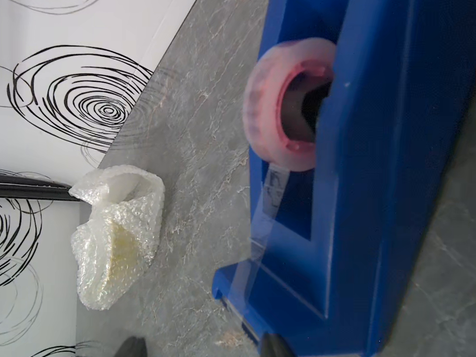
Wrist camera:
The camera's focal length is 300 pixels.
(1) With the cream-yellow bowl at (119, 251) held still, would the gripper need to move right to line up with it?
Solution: No.
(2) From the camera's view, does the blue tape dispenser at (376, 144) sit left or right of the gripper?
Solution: right
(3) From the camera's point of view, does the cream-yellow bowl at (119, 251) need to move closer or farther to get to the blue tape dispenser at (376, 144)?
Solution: closer
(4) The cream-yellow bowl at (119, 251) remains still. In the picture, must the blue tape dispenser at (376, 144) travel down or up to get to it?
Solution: down
